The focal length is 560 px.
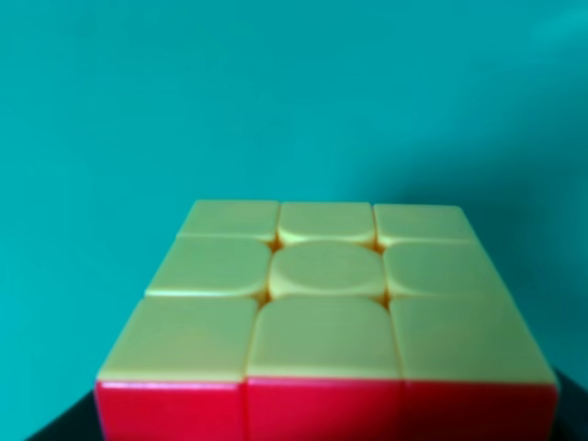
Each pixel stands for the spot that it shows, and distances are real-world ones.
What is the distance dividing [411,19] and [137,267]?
18.4 cm

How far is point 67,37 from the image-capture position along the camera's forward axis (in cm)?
26.6

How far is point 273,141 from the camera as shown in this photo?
278mm

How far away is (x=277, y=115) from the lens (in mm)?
274

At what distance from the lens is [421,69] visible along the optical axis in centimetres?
26.9

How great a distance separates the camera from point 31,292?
29.6cm

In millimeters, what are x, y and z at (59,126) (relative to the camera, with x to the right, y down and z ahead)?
(-115, -45, 276)

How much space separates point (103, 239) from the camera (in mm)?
290

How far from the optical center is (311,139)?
0.277m

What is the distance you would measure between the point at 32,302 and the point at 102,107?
0.363 ft

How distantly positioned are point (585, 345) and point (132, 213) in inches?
9.98

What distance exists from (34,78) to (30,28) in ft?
0.076

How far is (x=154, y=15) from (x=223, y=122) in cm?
5.8

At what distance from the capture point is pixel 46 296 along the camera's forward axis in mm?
297

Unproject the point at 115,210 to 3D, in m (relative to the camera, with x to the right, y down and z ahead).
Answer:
(-0.091, -0.003, 0.287)

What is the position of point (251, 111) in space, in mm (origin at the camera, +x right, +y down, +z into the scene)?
(-21, -52, 274)

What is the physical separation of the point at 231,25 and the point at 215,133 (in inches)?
2.02

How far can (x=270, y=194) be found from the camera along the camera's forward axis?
0.932 ft
